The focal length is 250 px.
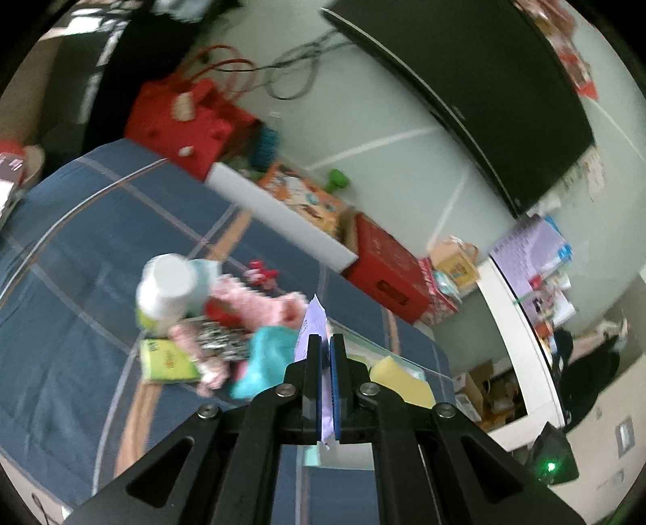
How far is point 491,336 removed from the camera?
4.367ft

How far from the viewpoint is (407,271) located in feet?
2.64

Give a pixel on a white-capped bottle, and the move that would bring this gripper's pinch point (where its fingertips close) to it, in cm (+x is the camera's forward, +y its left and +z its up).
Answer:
[165,291], offset (5.9, 13.8, 2.3)

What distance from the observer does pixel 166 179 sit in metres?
0.38

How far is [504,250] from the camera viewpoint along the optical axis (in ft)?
2.73

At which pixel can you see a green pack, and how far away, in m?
(167, 361), 0.217 m

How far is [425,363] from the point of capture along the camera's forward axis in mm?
601

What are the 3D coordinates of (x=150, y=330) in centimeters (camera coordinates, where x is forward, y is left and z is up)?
(22.3, 18.9, -5.7)

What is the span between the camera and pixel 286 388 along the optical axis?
0.08 meters

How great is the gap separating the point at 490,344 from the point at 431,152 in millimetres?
1384

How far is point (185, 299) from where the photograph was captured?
0.21 m

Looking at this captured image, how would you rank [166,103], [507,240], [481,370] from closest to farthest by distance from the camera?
1. [166,103]
2. [507,240]
3. [481,370]

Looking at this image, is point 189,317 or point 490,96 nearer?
point 189,317

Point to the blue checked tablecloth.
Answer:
(81, 282)

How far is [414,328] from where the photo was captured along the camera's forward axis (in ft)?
2.25

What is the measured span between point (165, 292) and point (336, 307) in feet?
1.19

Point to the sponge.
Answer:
(398, 380)

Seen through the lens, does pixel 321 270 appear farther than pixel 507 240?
No

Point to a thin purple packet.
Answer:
[313,327]

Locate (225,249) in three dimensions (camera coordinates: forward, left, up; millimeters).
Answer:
(394, 161, 48)

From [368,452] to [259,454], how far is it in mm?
379

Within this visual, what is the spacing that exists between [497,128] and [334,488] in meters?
0.88
